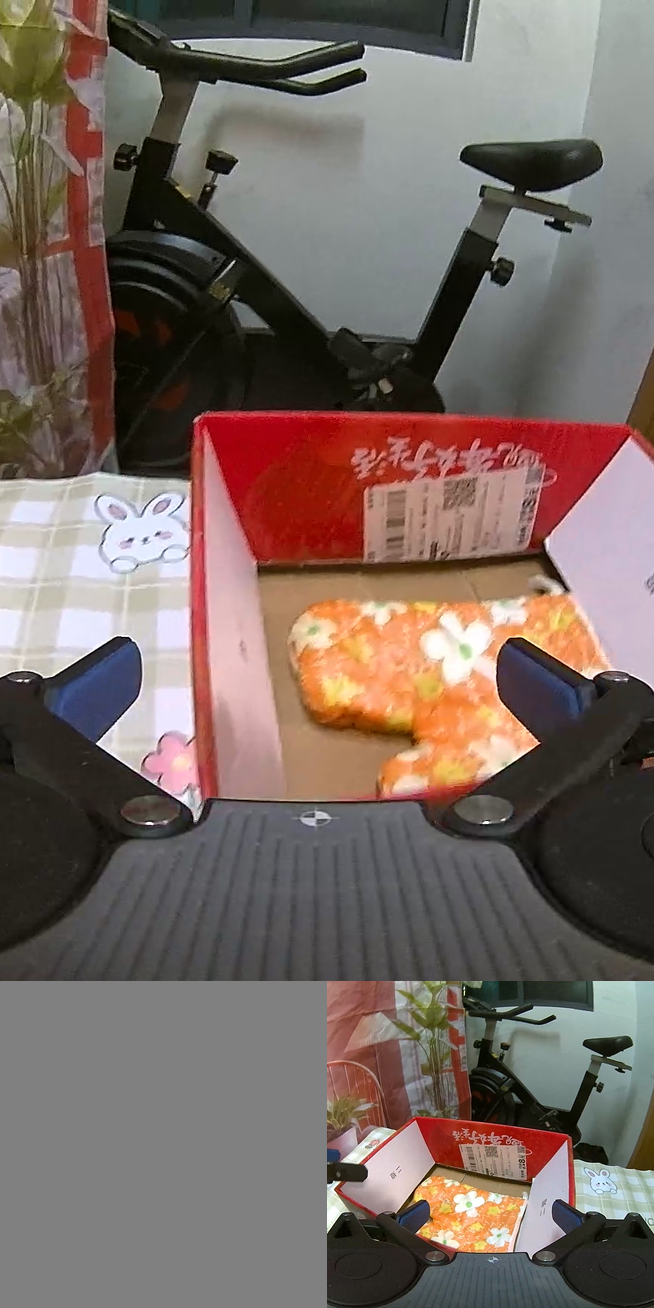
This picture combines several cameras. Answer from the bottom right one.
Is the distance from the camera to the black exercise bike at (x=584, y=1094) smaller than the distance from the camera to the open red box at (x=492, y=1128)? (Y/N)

N

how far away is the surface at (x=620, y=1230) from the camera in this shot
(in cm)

5.9 cm

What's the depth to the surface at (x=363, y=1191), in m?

0.243 m

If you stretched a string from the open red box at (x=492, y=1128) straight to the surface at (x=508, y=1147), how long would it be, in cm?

4.5 cm

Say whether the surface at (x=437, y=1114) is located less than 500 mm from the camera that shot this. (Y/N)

N

